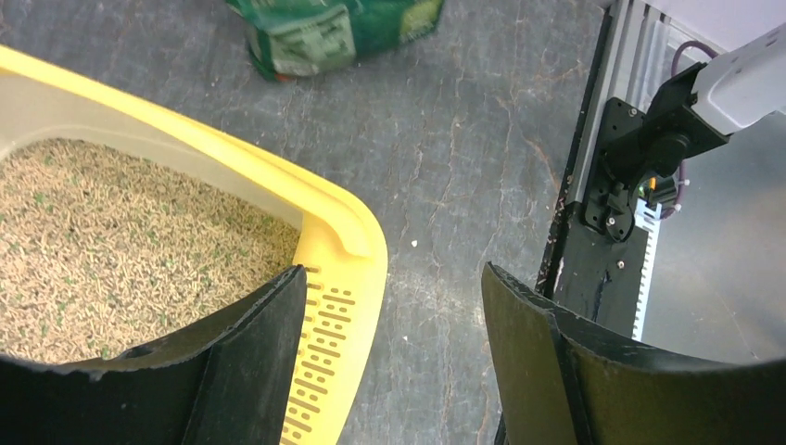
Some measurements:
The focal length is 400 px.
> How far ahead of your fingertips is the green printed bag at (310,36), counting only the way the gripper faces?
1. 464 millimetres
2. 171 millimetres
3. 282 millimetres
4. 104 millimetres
3.
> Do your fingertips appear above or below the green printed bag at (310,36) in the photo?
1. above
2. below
2.
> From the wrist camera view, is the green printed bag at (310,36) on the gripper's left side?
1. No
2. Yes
2.
